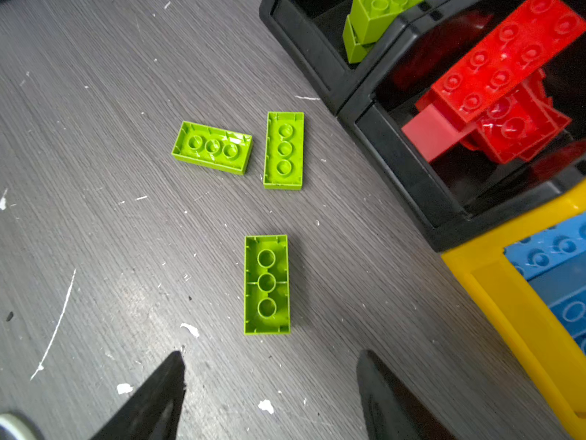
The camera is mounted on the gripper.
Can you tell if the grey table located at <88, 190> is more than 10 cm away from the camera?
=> yep
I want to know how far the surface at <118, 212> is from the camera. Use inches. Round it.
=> 8 in
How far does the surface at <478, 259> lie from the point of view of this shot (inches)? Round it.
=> 6 in
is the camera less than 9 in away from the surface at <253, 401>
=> yep
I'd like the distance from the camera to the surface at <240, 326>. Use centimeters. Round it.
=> 18 cm
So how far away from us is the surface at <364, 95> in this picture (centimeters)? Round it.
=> 18 cm
